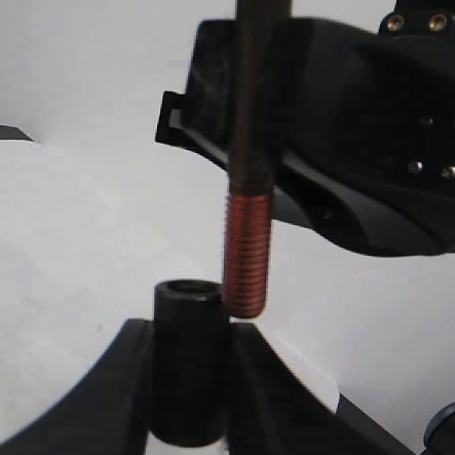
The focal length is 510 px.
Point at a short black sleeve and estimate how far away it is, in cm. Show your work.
Position in the image: (188, 375)
Edges: (190, 447), (192, 279)
Apparent size = √((192 − 190)² + (447 − 279)²) = 168 px
True size ≈ 3.5 cm
Distance from the camera = focal length × true size / apparent size = 510 × 3.5 / 168 = 10.6 cm
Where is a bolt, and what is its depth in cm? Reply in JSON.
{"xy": [247, 248], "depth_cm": 9.9}
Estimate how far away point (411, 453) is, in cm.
66.3
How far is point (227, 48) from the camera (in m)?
0.09
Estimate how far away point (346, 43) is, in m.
0.09
